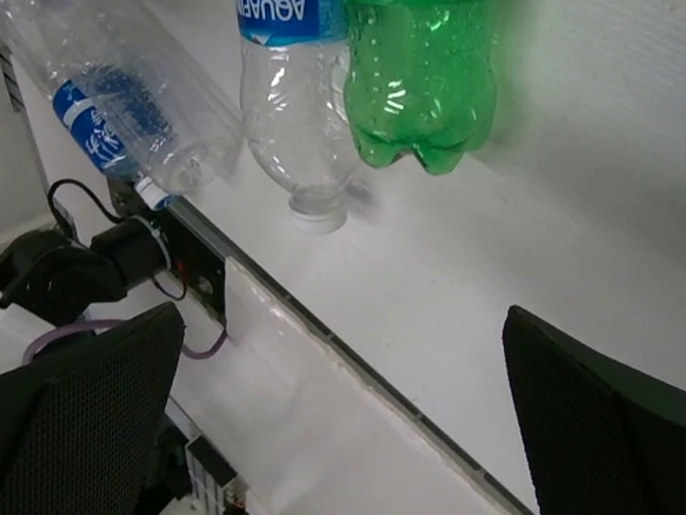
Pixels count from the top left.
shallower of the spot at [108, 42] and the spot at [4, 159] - the spot at [108, 42]
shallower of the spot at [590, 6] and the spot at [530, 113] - the spot at [590, 6]
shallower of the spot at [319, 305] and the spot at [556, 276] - the spot at [556, 276]
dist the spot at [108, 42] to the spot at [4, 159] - 17.1 in
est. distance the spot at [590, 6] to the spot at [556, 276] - 4.7 in
